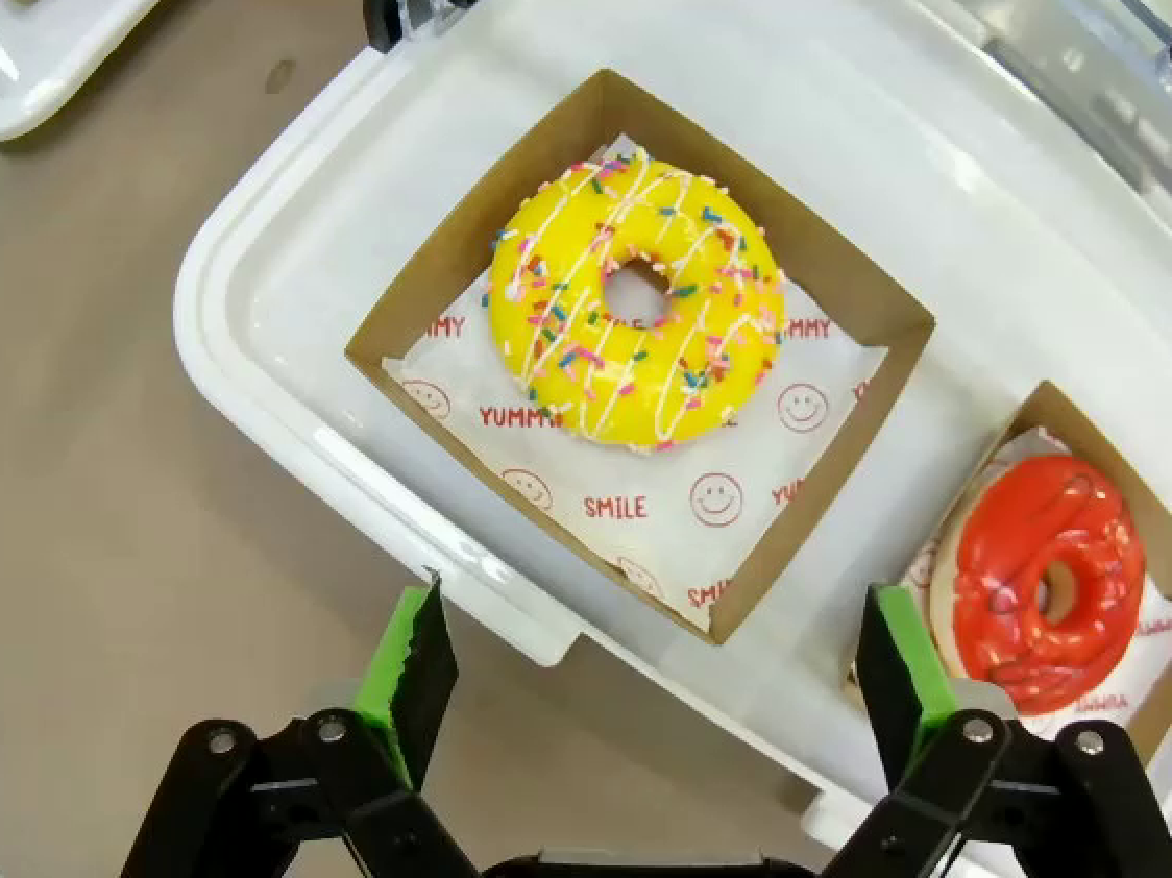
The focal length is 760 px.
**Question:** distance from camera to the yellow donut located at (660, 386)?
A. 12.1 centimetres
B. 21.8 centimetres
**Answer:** B.

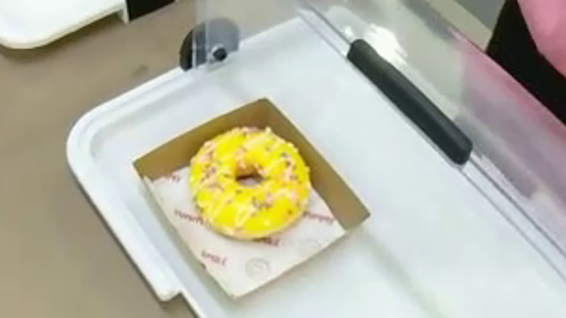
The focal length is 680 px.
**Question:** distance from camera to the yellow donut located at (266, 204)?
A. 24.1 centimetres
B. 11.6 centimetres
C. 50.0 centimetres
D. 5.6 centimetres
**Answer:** C.

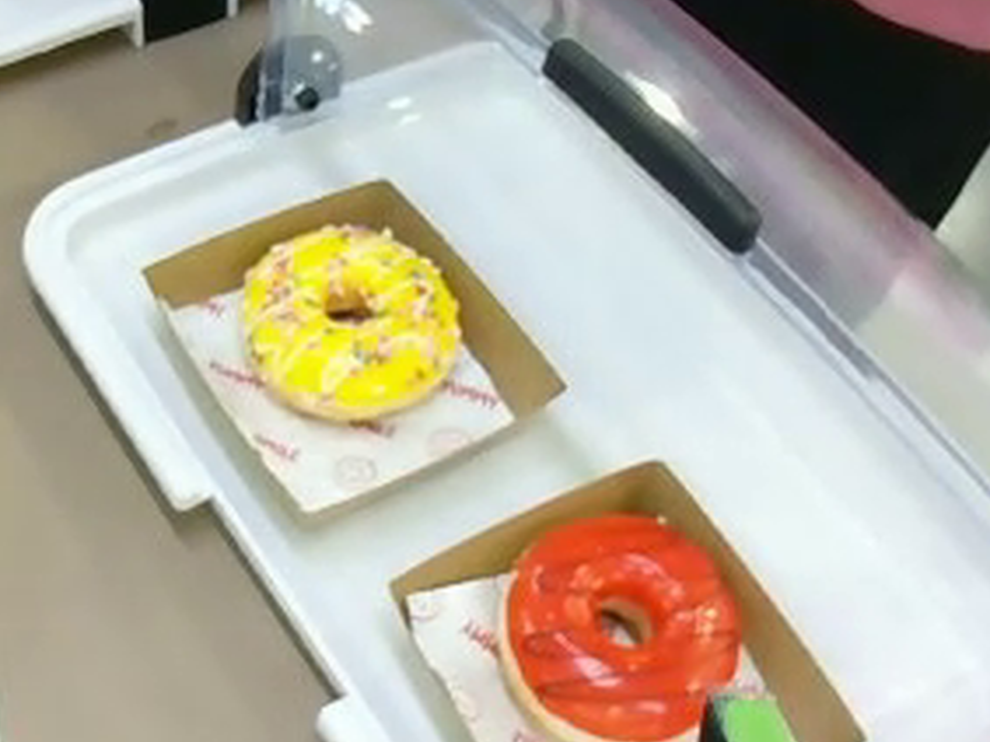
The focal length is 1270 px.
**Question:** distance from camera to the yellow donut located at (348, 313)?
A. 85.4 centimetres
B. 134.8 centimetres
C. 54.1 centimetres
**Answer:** C.

